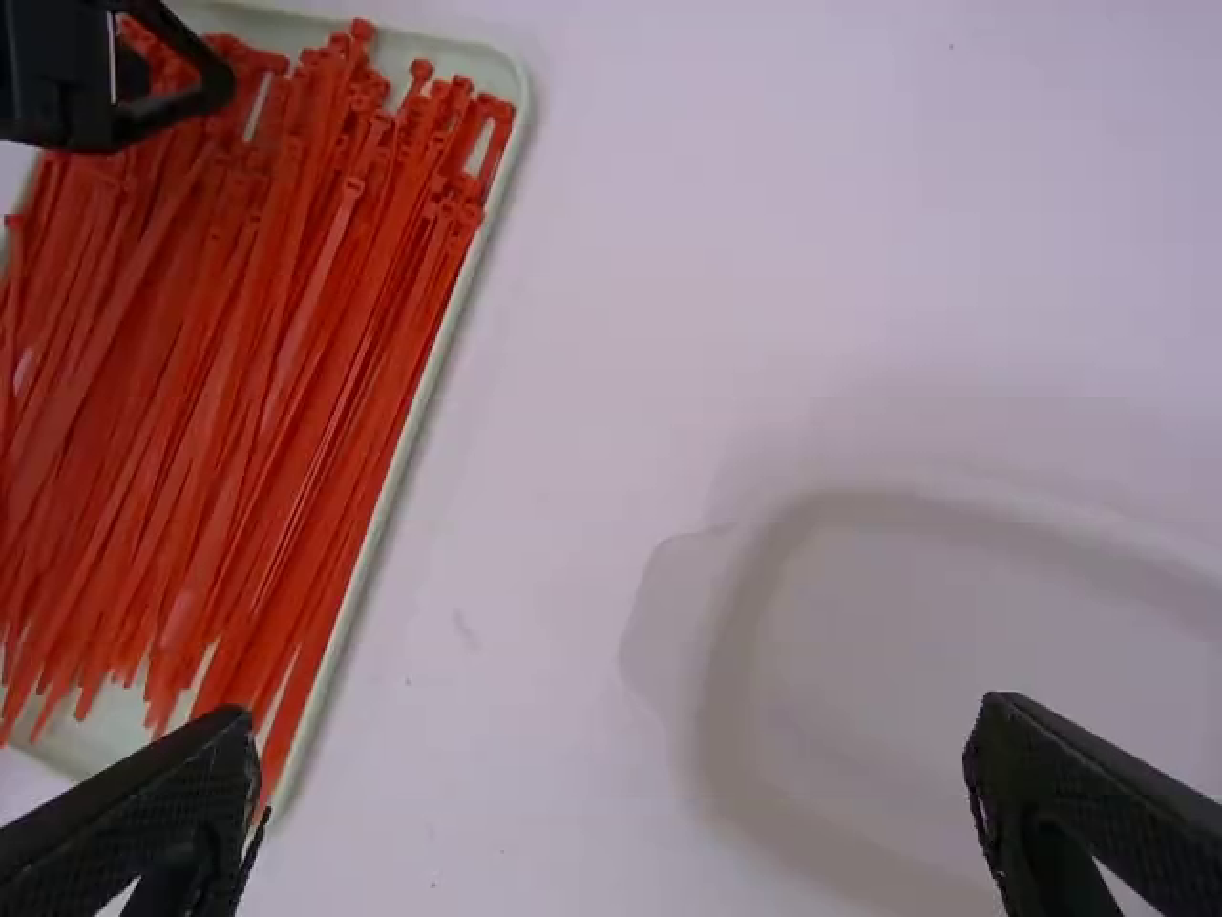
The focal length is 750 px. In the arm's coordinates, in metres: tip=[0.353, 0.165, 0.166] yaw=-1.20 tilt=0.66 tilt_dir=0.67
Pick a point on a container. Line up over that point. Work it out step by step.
Container: pixel (955, 652)
Going straight down, the gripper lands at: (733, 652)
Error right in the picture ≈ 0.077 m
Error up in the picture ≈ -0.001 m
Picture right, in the arm's axes = (cos(yaw), sin(yaw)) = (cos(-1.20), sin(-1.20)) = (0.362, -0.932)
Picture up, in the arm's axes = (-sin(yaw), cos(yaw)) = (0.932, 0.362)
Move = error right × picture right + error up × picture up = 0.077 × (0.362, -0.932) + (-0.001) × (0.932, 0.362) = (0.027, -0.072) m
Target = tip + move = (0.353, 0.165) + (0.027, -0.072) = (0.380, 0.093) m
Length of the move = √(0.027² + (-0.072)²) = 0.077 m
Lined up already (within 0.02 m)? 0.077 ≥ 0.02, so no
